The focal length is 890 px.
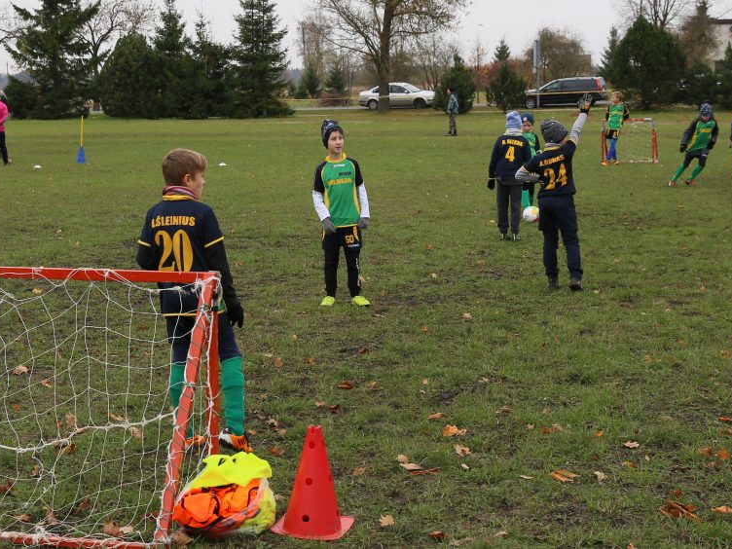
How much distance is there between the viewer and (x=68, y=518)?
4.68 metres

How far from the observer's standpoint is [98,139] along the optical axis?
34938 mm

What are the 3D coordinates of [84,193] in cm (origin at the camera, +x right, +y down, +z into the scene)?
(-578, -167, 1818)

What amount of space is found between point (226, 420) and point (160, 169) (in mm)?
18574

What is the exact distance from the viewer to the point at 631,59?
48.0 metres

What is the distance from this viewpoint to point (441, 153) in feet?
90.5

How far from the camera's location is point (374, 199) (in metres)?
17.5

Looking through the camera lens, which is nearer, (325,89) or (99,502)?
(99,502)

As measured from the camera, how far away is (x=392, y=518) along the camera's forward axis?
15.2ft

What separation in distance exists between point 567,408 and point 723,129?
33116mm

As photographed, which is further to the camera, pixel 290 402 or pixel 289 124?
pixel 289 124

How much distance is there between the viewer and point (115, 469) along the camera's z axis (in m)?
5.30

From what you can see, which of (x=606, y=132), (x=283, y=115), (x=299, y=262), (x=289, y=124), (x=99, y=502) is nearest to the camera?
(x=99, y=502)

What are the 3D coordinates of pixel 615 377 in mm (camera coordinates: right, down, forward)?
(1916, 788, 6856)

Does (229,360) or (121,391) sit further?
(121,391)

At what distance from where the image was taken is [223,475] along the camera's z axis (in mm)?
4511

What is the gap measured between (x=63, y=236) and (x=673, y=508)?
34.9ft

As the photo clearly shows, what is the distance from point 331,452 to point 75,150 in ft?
85.8

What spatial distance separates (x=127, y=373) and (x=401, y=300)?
3.39 metres

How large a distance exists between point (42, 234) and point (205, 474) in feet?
32.1

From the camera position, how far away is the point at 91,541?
4.29m

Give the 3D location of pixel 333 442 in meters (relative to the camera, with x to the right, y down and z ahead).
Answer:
(-0.21, 1.07, 5.65)

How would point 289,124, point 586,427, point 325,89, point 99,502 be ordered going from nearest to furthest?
point 99,502
point 586,427
point 289,124
point 325,89
